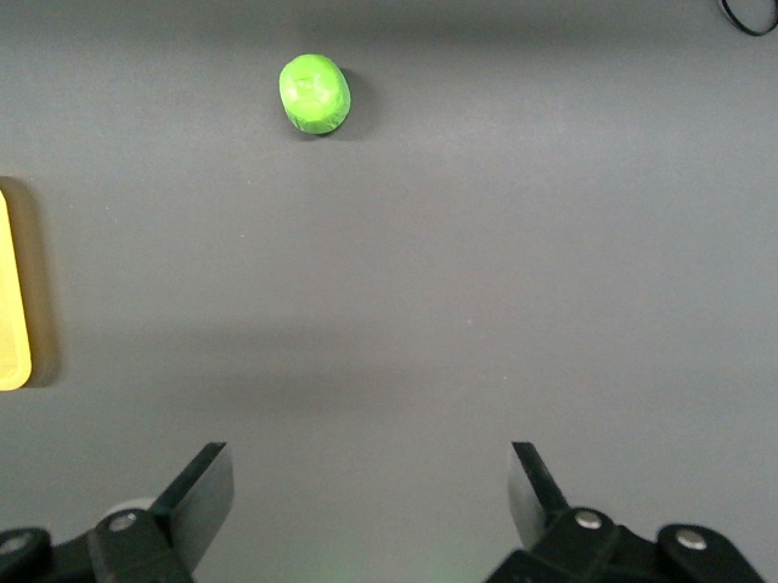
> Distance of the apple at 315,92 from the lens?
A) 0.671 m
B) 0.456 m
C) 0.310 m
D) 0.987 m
B
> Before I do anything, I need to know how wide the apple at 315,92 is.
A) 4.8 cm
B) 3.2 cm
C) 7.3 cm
C
